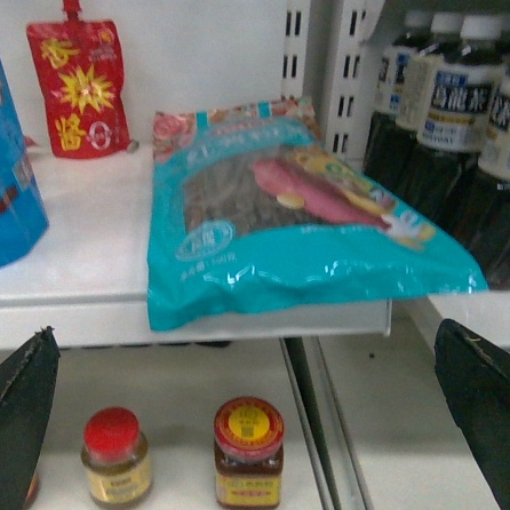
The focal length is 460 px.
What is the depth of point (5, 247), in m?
0.331
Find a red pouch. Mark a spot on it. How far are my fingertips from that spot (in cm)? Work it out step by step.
Where the fingertips would meet: at (241, 351), depth ≈ 10.0 cm
Red pouch: at (76, 53), depth ≈ 49.8 cm
Ahead = object depth - fingertip depth = 49.8 - 10.0 = 39.8 cm
Right of the fingertips ≈ -14.5 cm
Down from the fingertips ≈ -23.5 cm
Distance = √(ahead² + right² + down²) = √(39.8² + (-14.5)² + (-23.5)²) = 48.4 cm
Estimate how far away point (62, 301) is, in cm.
30.8
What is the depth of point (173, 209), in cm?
37.6
